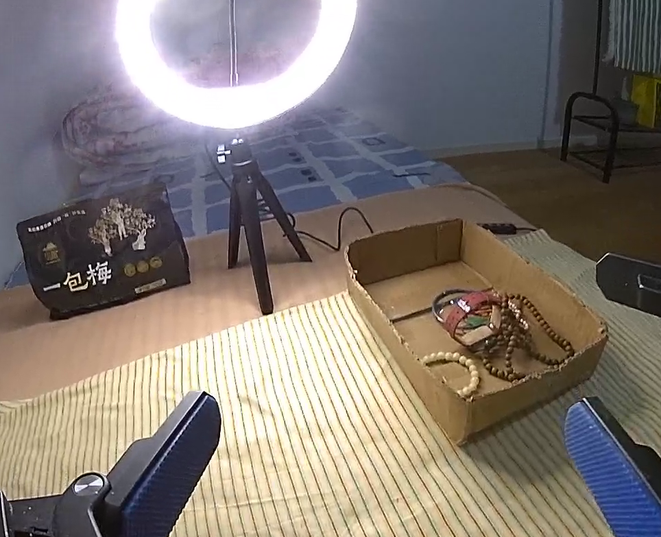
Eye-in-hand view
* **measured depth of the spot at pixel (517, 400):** 29.5 cm
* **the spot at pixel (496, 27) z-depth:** 169.2 cm
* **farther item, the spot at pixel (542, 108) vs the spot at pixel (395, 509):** the spot at pixel (542, 108)
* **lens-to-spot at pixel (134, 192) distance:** 50.0 cm
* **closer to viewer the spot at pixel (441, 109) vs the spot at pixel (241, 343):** the spot at pixel (241, 343)
